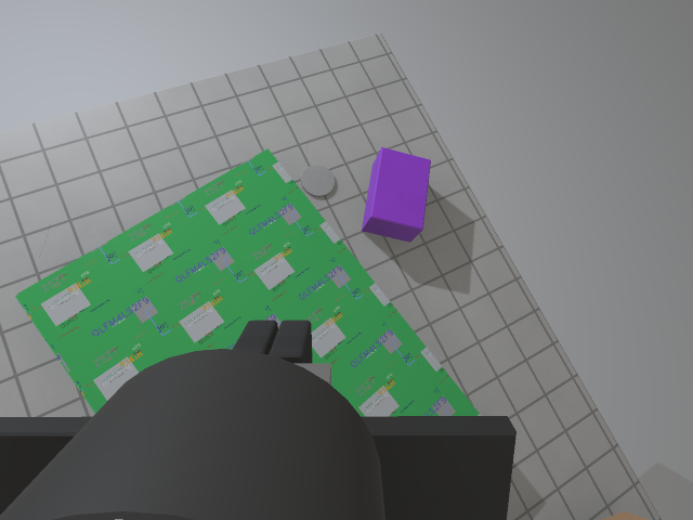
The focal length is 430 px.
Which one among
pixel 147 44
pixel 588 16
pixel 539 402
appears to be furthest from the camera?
pixel 588 16

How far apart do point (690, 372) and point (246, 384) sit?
1.317m

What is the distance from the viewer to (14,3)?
0.967 m

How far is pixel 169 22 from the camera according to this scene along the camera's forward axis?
3.389ft

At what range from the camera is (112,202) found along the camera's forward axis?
27.4 centimetres

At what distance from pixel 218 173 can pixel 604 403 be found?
3.385ft

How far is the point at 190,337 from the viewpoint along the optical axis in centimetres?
24.2

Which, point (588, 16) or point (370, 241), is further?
point (588, 16)

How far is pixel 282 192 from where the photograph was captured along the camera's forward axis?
27.8cm

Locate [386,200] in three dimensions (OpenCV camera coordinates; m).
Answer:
(0.026, -0.039, 0.283)

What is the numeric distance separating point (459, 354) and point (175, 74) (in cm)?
98.4

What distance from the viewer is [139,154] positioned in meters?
0.286

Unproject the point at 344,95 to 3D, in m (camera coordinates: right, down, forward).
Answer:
(-0.001, -0.127, 0.332)

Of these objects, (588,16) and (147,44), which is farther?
(588,16)

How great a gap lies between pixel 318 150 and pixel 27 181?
18.7 centimetres

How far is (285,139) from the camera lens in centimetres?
31.1

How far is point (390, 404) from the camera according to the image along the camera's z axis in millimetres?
253
